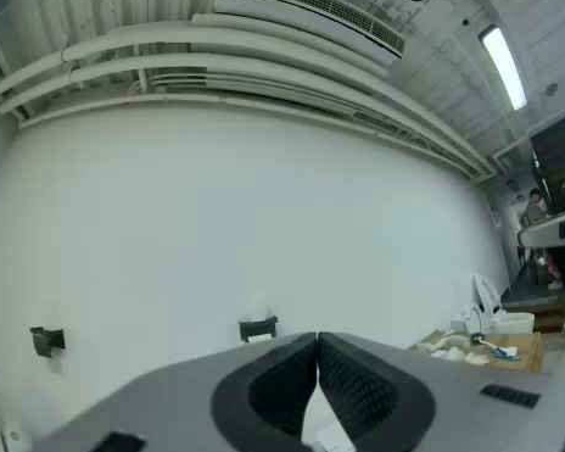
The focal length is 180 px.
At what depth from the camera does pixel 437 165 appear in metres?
1.85

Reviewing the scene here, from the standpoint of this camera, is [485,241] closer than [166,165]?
No

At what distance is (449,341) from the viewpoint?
70.3 cm

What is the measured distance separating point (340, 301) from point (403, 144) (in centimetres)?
168.5

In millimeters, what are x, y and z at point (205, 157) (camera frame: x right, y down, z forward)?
(-465, -408, 1070)

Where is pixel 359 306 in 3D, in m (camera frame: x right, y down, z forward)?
(0.444, 0.471, 0.946)

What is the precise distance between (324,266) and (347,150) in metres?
0.99

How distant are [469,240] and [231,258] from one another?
2.56m

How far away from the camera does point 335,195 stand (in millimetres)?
1191

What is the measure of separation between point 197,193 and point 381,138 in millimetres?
1736

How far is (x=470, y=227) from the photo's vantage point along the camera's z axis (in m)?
1.64

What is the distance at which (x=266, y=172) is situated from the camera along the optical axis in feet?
3.70

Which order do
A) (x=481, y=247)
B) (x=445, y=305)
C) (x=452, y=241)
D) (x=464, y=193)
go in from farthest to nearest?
(x=464, y=193) > (x=481, y=247) > (x=452, y=241) > (x=445, y=305)

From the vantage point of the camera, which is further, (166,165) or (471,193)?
(471,193)

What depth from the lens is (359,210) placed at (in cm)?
120.0

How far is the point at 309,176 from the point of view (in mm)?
1199

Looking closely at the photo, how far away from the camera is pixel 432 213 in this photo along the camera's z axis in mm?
1449

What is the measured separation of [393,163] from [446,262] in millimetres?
1078

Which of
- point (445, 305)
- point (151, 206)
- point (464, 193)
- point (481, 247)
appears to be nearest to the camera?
point (151, 206)

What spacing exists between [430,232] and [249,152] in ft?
5.37

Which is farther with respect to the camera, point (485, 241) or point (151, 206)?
point (485, 241)

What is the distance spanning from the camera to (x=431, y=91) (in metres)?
1.29

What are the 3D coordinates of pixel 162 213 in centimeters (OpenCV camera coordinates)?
(-61.9, -7.1, 89.9)
